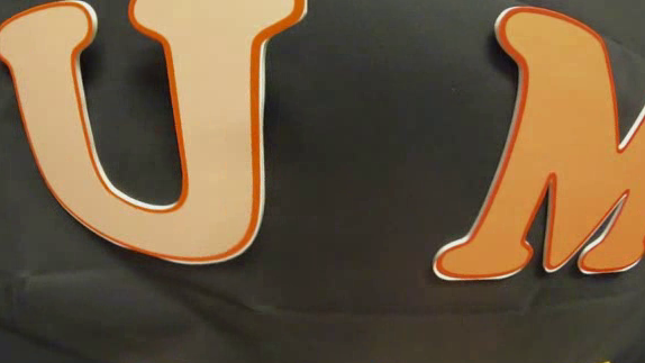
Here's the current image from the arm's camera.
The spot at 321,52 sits 10.2 inches from the camera.
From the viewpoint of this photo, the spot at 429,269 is 14.0 inches away.
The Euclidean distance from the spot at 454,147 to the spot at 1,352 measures 30.1 inches.
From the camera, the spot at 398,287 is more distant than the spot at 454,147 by 2.9 inches.
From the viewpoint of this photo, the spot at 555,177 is 11.9 inches away.
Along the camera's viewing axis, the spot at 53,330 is 15.7 inches out.
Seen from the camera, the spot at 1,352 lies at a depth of 14.6 inches.
